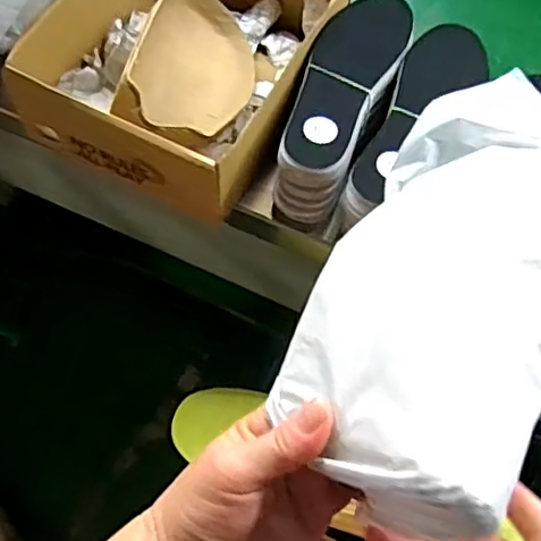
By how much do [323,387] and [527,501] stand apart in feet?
0.413

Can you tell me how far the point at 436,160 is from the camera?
0.345 meters

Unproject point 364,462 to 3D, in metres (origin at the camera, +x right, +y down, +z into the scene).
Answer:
(0.037, 0.077, 0.267)

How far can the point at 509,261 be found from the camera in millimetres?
301

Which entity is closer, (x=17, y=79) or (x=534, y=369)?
(x=534, y=369)

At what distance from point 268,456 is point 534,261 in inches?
5.73

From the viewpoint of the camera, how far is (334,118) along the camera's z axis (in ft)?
1.823

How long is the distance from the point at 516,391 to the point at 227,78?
479 millimetres

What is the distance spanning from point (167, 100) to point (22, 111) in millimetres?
138

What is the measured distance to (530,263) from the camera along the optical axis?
0.990ft

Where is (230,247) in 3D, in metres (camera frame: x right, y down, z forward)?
(-0.058, -0.032, 0.942)

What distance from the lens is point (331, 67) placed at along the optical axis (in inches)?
22.80

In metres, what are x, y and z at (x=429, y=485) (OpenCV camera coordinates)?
(0.058, 0.080, 0.248)

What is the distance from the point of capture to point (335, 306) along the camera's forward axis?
0.305m

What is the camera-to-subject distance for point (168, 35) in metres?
0.658

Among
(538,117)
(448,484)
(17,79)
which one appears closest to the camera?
(448,484)

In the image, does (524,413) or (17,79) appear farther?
(17,79)

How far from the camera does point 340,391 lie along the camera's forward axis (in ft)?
0.935

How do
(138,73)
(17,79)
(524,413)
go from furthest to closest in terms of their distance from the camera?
(138,73) > (17,79) > (524,413)

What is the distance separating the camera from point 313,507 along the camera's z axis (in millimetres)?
312

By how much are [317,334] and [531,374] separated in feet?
0.299

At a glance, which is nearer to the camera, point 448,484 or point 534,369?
point 448,484

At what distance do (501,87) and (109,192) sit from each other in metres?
0.668
